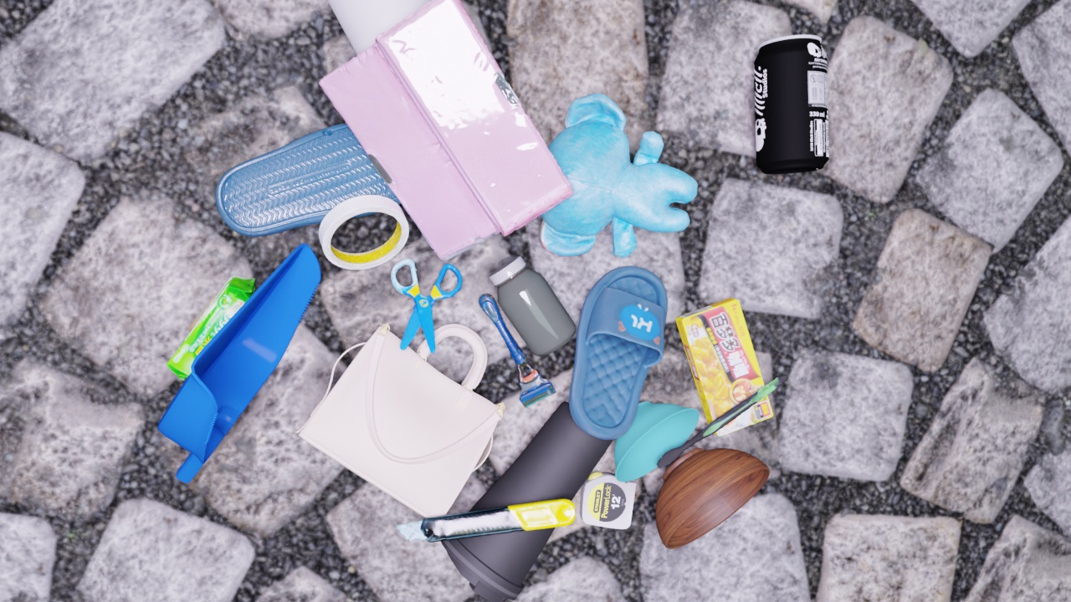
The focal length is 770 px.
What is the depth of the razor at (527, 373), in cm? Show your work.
Edges: (485, 294), (538, 401)
Real size parallel to the image plane ≈ 13.9 cm
Apparent size = sqrt((538 - 485)^2 + (401 - 294)^2) = 119 px
Depth = focal length * real size / apparent size = 770 * 13.9 / 119 = 89.9 cm
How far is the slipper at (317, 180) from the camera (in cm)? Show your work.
Edges: (217, 206), (372, 162)
Real size parallel to the image plane ≈ 17.4 cm
Apparent size = sqrt((372 - 217)^2 + (206 - 162)^2) = 161 px
Depth = focal length * real size / apparent size = 770 * 17.4 / 161 = 83.2 cm
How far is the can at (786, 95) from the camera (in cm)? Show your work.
Edges: (789, 35), (791, 172)
Real size parallel to the image plane ≈ 15.8 cm
Apparent size = sqrt((791 - 789)^2 + (172 - 35)^2) = 137 px
Depth = focal length * real size / apparent size = 770 * 15.8 / 137 = 88.8 cm
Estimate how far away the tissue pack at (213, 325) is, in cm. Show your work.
Edges: (246, 278), (173, 372)
Real size parallel to the image plane ≈ 12.5 cm
Apparent size = sqrt((246 - 173)^2 + (372 - 278)^2) = 119 px
Depth = focal length * real size / apparent size = 770 * 12.5 / 119 = 80.9 cm
